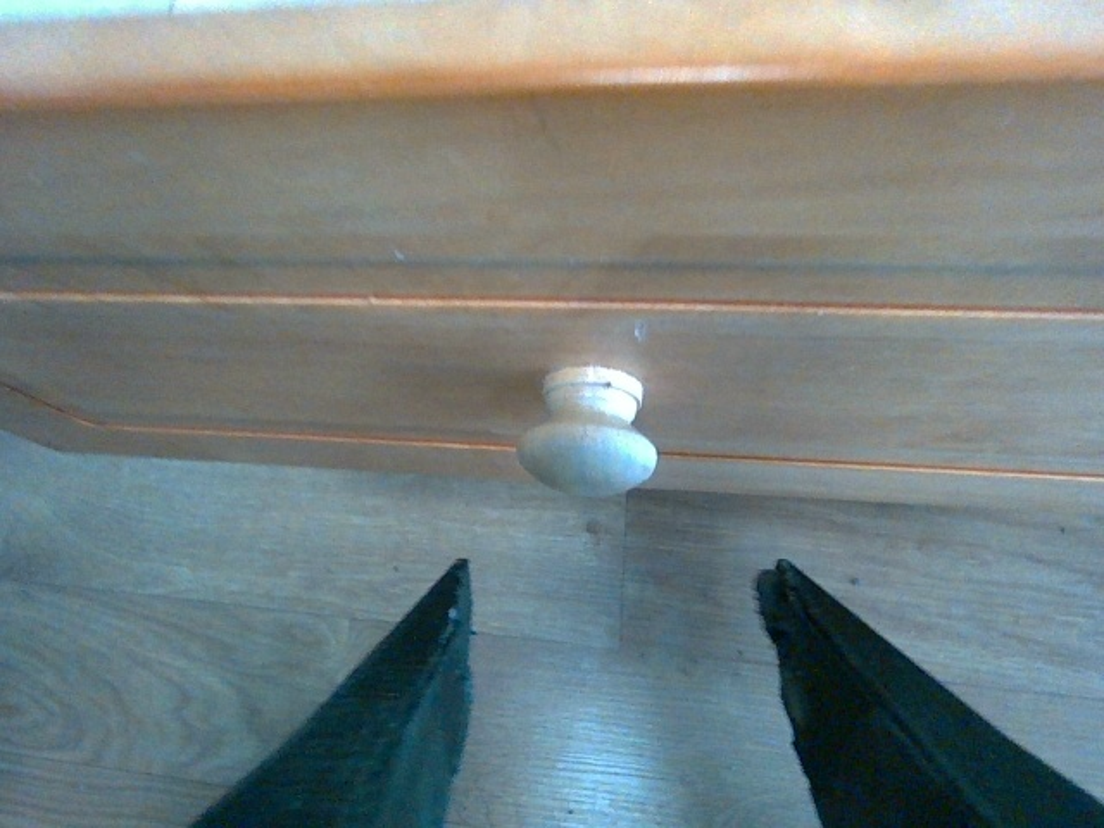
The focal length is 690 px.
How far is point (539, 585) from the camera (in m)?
0.440
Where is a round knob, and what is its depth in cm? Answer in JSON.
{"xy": [589, 452], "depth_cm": 9.7}
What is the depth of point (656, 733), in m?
0.399
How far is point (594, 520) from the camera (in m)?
0.452
